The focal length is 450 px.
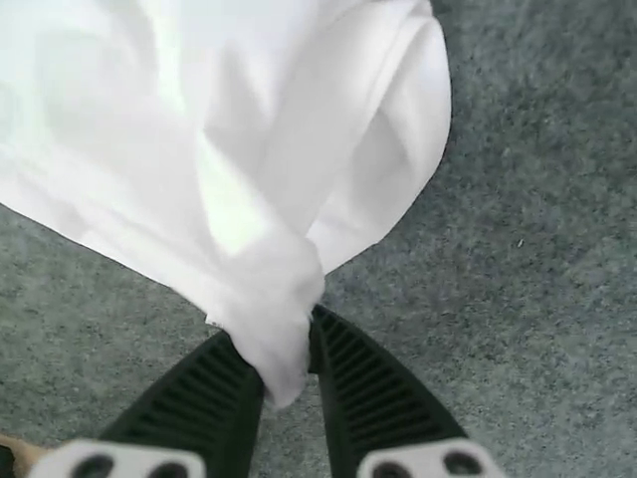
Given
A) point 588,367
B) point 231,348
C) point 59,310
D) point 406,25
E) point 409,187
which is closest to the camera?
point 231,348

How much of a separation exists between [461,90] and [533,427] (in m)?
0.174

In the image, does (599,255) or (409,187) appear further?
(599,255)

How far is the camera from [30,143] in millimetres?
157

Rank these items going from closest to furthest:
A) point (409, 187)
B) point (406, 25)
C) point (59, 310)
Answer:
point (406, 25), point (409, 187), point (59, 310)

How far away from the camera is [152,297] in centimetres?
19.4

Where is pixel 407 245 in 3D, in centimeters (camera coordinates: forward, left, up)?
(19.1, -3.4, -0.3)

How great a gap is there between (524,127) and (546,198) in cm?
3.2

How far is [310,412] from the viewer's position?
0.722 ft

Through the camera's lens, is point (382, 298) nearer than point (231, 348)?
No

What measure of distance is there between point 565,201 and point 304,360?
0.133 meters

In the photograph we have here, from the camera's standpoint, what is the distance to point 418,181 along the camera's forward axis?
6.82 inches

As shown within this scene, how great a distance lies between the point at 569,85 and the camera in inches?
6.73

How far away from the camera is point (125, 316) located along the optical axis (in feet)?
0.646

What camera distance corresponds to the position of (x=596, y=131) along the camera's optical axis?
0.583 feet

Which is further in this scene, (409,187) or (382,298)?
(382,298)

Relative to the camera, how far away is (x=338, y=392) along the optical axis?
0.318 ft

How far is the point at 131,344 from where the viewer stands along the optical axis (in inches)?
7.95

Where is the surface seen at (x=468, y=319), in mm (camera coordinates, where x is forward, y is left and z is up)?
(206, -64, -36)

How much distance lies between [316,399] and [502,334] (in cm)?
9.3

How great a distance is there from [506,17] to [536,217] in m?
0.079

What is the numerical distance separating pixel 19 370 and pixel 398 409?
19.4 cm

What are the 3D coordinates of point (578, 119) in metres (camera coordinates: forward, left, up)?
(0.176, -0.098, 0.047)
